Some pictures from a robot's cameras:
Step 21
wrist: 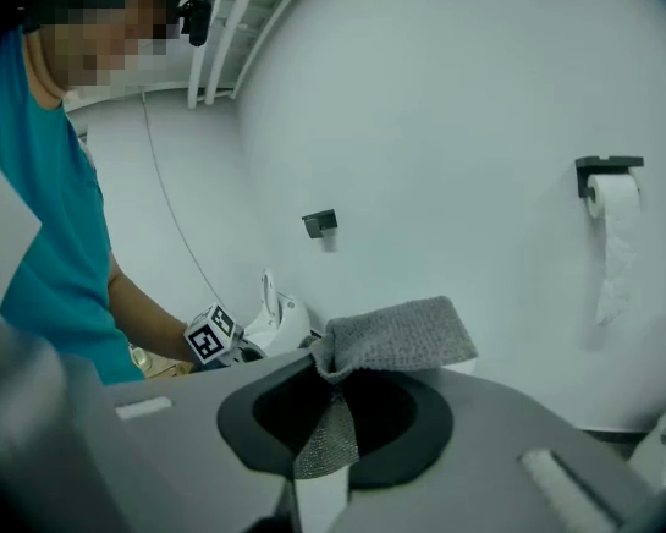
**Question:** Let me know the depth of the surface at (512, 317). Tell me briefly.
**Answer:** Roughly 18.0 inches from the viewpoint.

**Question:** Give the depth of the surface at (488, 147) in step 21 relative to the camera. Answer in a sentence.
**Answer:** The surface at (488, 147) in step 21 sits about 14.2 inches away.

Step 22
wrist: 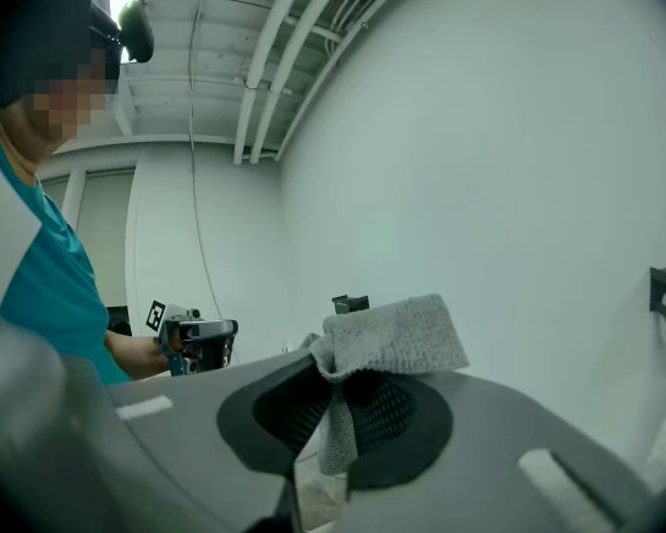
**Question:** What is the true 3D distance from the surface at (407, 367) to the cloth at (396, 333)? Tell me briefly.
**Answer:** Roughly 0.6 inches in a straight line.

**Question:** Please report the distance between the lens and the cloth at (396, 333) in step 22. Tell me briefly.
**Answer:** Depth: 3.2 inches.

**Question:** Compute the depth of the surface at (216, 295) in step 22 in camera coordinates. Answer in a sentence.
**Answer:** The surface at (216, 295) in step 22 sits about 59.5 inches away.

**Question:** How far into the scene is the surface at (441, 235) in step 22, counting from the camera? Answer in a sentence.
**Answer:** It's 20.6 inches away.

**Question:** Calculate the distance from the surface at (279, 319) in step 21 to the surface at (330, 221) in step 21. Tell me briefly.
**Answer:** 28.0 inches or so.

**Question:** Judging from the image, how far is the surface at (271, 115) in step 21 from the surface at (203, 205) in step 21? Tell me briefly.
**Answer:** Approximately 39.2 inches.

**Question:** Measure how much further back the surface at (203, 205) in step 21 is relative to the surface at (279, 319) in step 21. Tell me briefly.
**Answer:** Looks like 11.0 inches.

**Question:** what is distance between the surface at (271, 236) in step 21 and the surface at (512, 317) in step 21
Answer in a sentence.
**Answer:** I'd say 66.9 inches.

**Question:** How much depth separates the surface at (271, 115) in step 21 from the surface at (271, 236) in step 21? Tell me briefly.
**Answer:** 22.9 inches behind.

